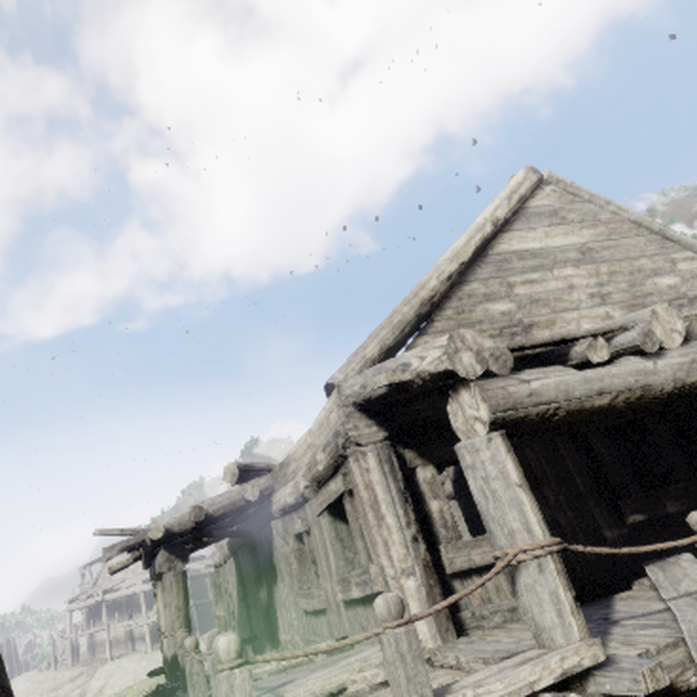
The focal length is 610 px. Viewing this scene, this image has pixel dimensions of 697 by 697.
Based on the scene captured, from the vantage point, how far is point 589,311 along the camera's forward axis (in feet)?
31.3

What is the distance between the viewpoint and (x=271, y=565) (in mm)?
11620

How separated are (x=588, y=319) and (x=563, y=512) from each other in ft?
10.6

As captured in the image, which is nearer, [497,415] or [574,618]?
[574,618]

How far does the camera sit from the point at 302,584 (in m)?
9.79

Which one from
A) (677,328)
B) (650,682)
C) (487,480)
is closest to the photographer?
(650,682)

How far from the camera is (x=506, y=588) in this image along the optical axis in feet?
22.0

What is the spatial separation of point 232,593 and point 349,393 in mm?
11703

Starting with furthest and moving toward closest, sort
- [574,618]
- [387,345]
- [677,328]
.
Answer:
[387,345]
[677,328]
[574,618]

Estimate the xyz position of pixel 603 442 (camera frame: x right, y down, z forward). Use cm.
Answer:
(317, 125, 806)

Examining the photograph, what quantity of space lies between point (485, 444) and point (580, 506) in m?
3.27

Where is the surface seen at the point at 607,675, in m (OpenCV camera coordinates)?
(1.68, 2.16, 3.98)

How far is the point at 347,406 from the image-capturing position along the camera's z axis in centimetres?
729

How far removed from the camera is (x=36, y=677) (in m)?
44.4

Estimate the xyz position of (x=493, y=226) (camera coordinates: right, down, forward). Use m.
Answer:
(2.05, -1.71, 9.52)

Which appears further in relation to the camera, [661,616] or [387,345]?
[387,345]

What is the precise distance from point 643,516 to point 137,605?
46164 millimetres

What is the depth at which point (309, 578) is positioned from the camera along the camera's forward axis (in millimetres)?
9886

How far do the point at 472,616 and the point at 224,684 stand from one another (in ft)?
12.0

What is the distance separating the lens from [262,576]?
12.4 m

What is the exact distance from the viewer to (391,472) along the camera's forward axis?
6688mm

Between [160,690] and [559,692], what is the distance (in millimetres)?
6629

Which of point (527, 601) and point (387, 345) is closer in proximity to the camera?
point (527, 601)
